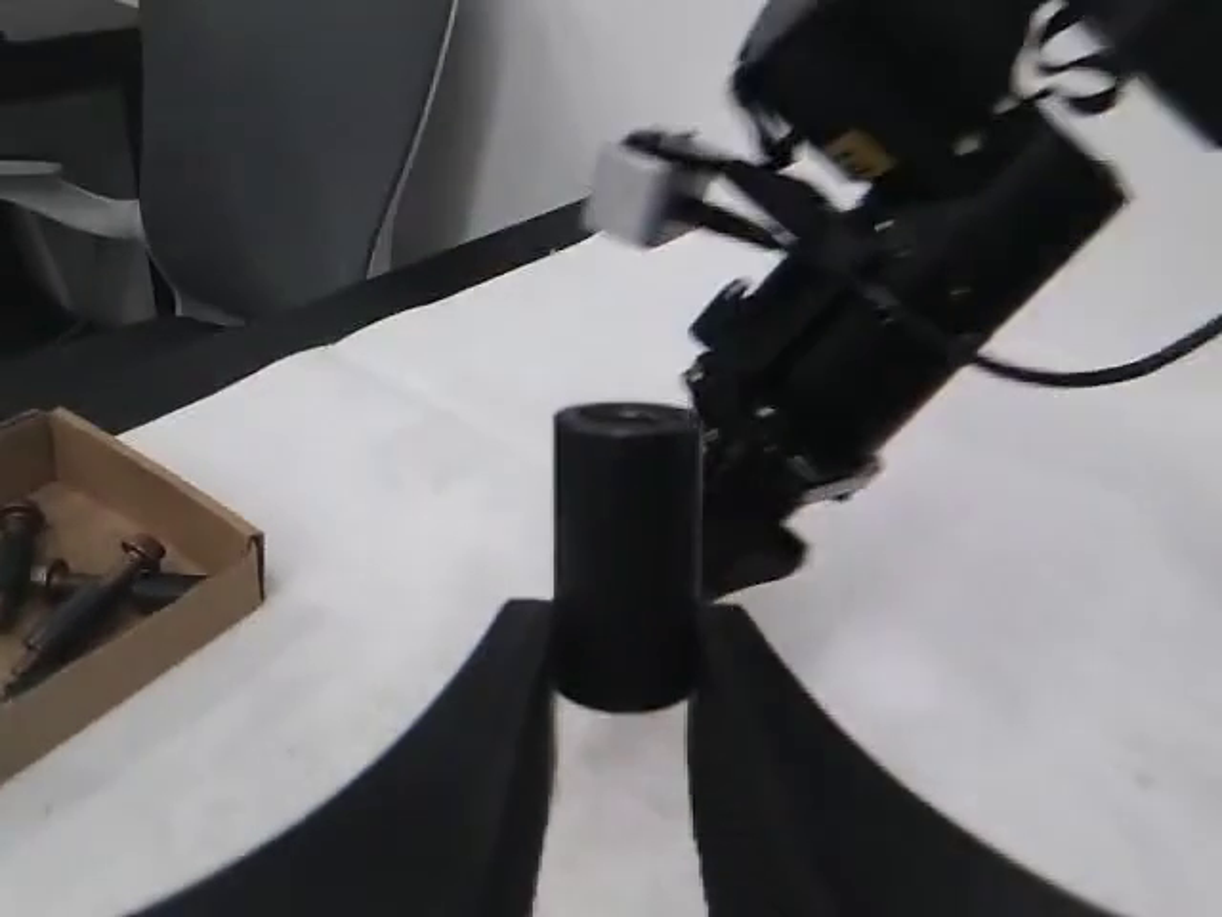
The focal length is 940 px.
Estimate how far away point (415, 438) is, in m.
0.554
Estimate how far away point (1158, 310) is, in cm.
67.6
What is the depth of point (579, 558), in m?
0.118
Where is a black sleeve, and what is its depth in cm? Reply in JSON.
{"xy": [627, 535], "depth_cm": 11.5}
